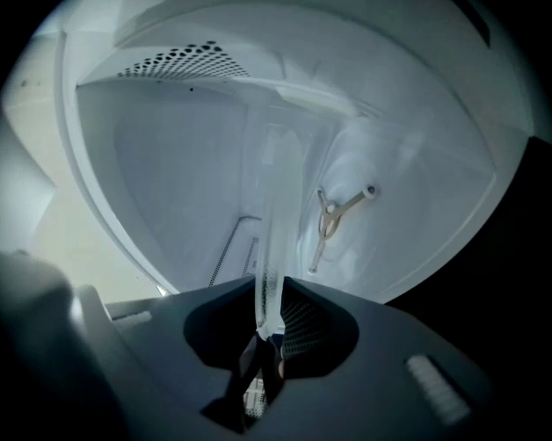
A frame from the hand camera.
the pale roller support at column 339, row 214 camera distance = 0.179 m.
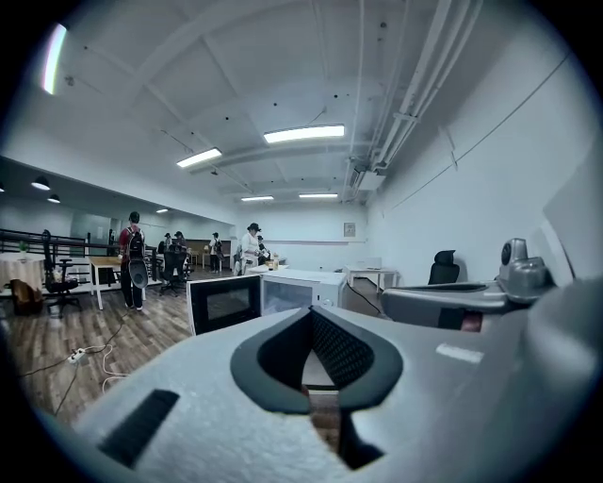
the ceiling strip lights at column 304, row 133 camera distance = 1.895 m.
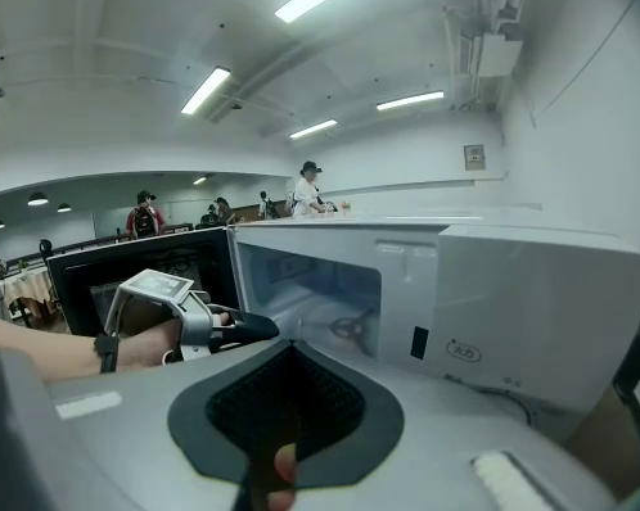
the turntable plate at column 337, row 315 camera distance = 0.407 m.
